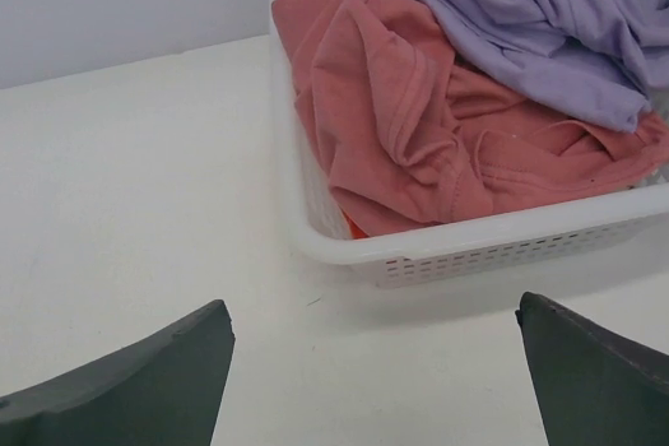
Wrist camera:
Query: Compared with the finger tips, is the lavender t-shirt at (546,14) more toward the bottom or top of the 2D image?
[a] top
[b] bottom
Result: a
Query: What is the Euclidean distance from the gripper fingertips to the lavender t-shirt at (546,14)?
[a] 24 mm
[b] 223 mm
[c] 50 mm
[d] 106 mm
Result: b
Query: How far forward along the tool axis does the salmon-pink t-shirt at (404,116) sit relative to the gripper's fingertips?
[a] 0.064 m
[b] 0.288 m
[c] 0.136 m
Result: c
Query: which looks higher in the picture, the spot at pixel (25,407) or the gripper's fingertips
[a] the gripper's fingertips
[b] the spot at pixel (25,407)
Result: a
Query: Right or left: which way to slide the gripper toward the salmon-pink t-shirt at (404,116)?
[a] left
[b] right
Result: b
